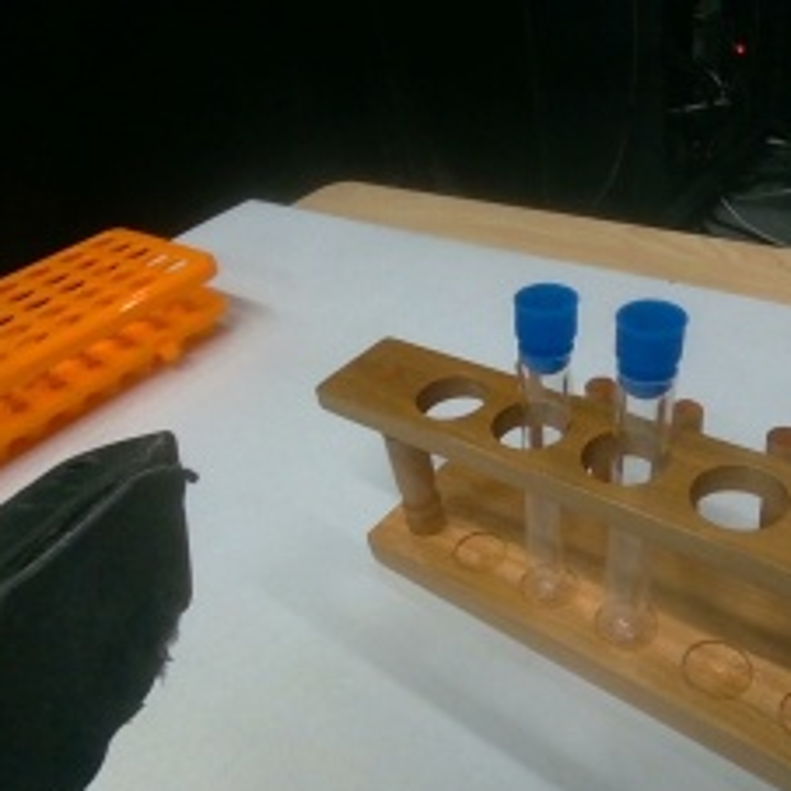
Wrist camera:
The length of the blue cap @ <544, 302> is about 22 millimeters.
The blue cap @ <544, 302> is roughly 15 millimeters across.
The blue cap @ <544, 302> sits 188 millimeters from the camera.
